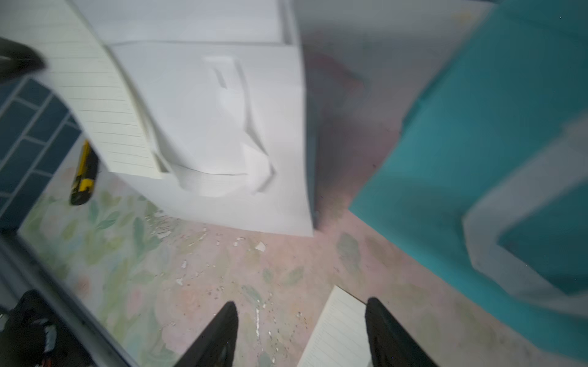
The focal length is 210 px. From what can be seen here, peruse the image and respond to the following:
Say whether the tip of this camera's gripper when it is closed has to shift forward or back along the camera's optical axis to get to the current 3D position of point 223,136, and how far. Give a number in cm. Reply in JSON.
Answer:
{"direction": "forward", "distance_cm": 7.2}

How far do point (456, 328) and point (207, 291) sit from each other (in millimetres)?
324

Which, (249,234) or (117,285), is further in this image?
(117,285)

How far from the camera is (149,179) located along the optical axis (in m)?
0.23

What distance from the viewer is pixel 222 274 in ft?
1.02

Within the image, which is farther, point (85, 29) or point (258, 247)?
point (258, 247)

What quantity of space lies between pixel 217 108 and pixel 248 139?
30mm

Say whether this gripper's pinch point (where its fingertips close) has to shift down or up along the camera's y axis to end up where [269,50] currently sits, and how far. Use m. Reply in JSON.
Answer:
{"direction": "up", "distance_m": 0.118}

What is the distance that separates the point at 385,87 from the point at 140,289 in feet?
1.66

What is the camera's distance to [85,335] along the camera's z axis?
1.113ft

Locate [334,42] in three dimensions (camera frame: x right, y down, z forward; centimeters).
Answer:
(7.0, -25.4, 38.0)

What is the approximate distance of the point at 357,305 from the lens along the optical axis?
0.26m

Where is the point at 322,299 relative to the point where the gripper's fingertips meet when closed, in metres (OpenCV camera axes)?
(0.034, 0.083, 0.176)

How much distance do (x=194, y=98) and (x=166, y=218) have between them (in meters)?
0.29

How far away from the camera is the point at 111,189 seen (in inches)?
16.14

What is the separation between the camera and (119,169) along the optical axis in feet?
0.69

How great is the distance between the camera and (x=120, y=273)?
0.35m

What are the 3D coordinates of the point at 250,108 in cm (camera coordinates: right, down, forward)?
(-3.1, -5.1, 13.8)

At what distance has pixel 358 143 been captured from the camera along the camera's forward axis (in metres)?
0.32

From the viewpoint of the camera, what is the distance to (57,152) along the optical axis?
0.50 metres

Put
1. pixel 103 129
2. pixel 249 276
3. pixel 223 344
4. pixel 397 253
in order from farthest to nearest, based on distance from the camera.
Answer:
pixel 249 276, pixel 397 253, pixel 103 129, pixel 223 344

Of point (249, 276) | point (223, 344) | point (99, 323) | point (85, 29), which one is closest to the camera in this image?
point (223, 344)

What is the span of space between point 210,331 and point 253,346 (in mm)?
252

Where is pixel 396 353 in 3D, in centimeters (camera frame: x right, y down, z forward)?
(3.2, 4.9, 6.6)

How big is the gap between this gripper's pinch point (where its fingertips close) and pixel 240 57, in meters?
0.12

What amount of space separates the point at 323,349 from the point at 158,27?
0.32 meters

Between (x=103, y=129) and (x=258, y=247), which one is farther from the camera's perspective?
(x=258, y=247)
